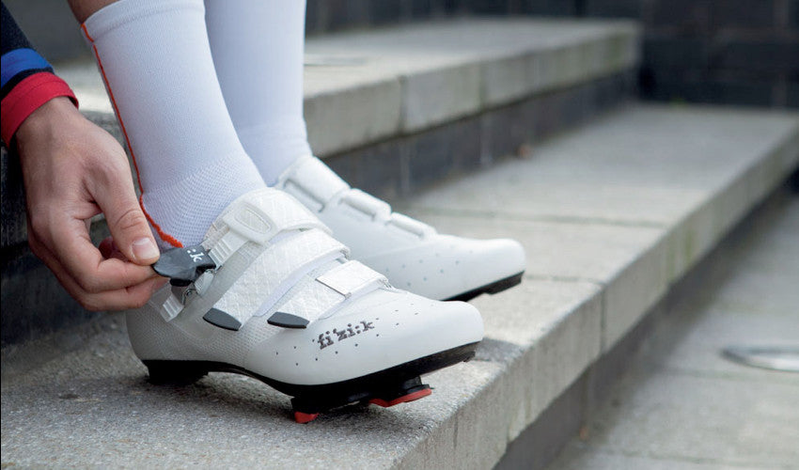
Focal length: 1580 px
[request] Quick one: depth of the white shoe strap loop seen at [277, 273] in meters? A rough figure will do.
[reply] approx. 1.2 m
